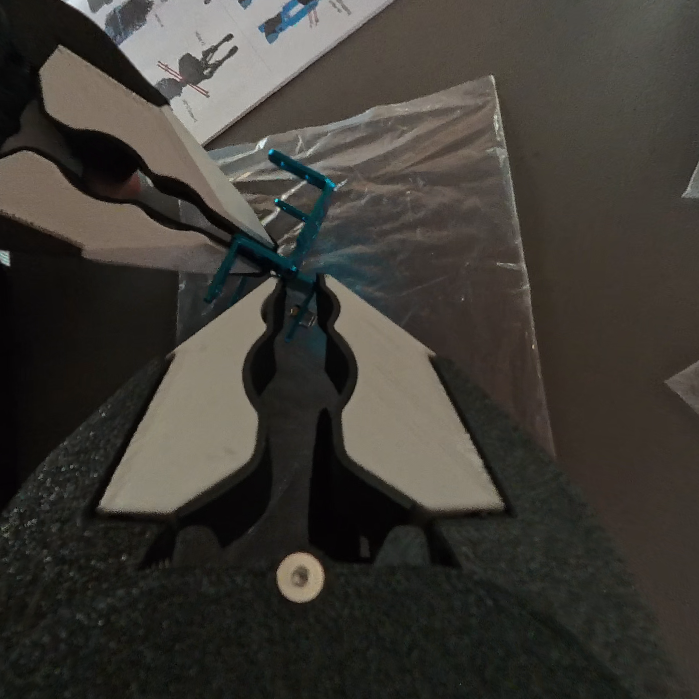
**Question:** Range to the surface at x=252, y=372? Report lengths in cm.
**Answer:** 9.3 cm.

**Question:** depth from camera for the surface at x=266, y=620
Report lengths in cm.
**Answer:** 4.9 cm.

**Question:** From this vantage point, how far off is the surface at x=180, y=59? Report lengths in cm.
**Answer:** 24.6 cm.

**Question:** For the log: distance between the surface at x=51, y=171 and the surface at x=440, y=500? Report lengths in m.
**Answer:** 0.155 m.

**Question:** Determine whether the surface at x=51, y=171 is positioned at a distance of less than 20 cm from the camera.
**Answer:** Yes.

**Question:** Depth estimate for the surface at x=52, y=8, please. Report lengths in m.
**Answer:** 0.120 m.

